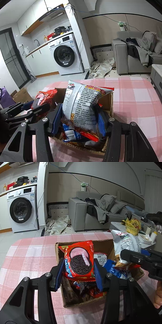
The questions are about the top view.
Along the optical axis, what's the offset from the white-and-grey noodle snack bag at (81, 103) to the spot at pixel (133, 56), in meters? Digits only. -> 0.98
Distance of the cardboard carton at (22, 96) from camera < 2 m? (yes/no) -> Yes.
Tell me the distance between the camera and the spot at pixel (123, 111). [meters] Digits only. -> 0.26
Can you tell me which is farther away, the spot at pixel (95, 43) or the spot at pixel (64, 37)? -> spot at pixel (95, 43)
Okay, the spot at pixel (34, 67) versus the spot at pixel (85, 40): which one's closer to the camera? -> spot at pixel (85, 40)
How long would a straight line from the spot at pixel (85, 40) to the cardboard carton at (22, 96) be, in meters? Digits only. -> 2.02
